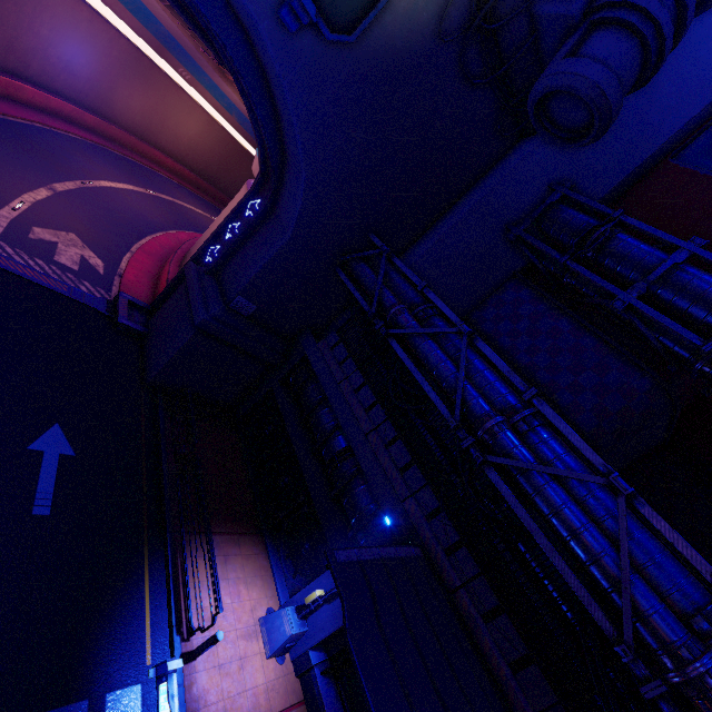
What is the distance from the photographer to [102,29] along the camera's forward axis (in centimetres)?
2520

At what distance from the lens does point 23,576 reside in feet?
25.7

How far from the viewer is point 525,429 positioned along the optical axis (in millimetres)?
9180

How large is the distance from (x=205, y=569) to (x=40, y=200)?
1985 centimetres

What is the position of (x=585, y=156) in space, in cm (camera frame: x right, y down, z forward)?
(909, -791, 1409)

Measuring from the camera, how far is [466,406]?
9.44m

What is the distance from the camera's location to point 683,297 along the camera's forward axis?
10.8 metres

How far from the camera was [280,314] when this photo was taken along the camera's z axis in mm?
15492

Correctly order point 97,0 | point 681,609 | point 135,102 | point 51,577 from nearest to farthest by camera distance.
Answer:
1. point 681,609
2. point 51,577
3. point 97,0
4. point 135,102

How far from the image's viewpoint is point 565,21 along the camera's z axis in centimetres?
1057

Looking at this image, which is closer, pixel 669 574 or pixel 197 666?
pixel 669 574

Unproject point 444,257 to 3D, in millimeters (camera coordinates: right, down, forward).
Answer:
(3818, -4250, 15367)

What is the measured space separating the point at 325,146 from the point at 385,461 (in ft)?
34.7

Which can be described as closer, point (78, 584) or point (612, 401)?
point (78, 584)

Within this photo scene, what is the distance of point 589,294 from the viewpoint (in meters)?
13.1

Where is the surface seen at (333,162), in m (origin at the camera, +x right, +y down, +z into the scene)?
(-0.78, -6.62, 12.22)

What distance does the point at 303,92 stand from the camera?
10.5 m

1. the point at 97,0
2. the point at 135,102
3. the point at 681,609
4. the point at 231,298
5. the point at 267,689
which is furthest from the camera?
the point at 135,102

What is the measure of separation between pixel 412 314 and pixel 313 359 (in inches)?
201

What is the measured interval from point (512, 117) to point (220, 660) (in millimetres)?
20341

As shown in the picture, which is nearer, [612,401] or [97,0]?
[612,401]

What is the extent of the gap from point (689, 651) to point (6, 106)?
122 ft

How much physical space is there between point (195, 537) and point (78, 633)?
125 inches
